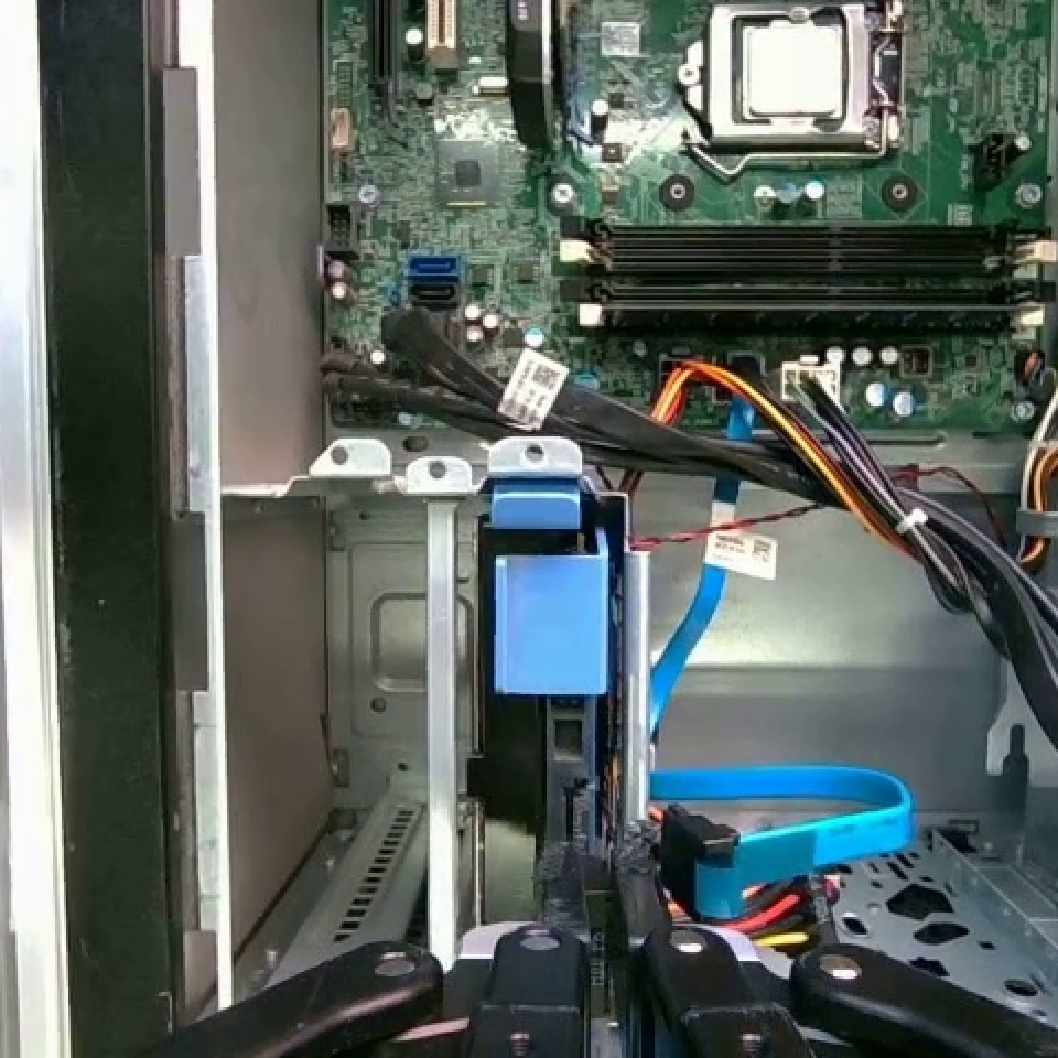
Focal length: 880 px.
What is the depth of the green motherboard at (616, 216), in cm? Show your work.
Actual span ≈ 23.8 cm
Endpoints: (331, 216), (1043, 216)
Span in the image = 1043 - 331 = 712 px
Depth = focal length * actual span / span in the image = 880 * 23.8 / 712 = 29.4 cm
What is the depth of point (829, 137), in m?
0.287
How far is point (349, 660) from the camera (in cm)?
31.8
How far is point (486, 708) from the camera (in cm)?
16.7
